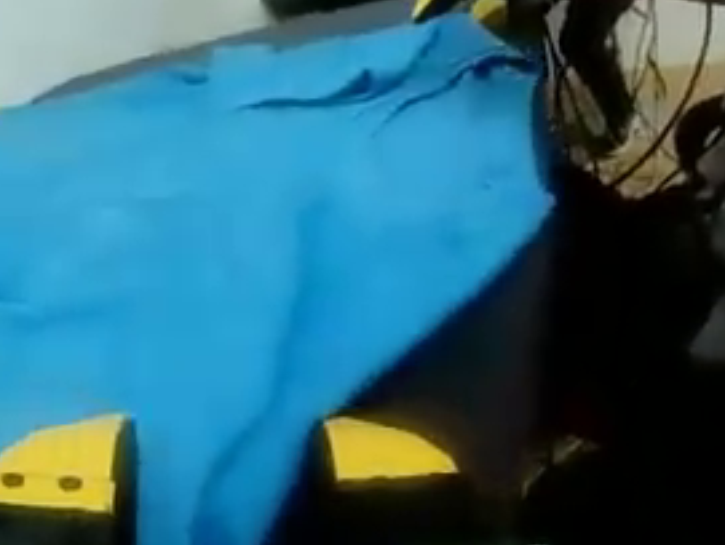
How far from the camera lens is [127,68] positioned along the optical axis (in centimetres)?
70.5

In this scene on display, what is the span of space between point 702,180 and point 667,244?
9.7 cm

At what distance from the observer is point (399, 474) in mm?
93

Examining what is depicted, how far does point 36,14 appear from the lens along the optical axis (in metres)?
0.700

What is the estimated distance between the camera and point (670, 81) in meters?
2.018

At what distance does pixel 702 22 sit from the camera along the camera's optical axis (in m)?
1.987

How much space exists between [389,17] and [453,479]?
21.15 inches

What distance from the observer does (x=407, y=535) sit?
0.249ft

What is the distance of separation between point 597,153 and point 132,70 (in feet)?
4.946

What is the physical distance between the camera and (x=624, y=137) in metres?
1.690

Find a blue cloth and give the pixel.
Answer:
(191, 236)

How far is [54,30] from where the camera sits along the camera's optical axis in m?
0.740

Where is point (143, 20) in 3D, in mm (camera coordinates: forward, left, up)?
(932, 405, 476)

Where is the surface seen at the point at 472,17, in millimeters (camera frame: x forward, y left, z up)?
(395, -91, 187)
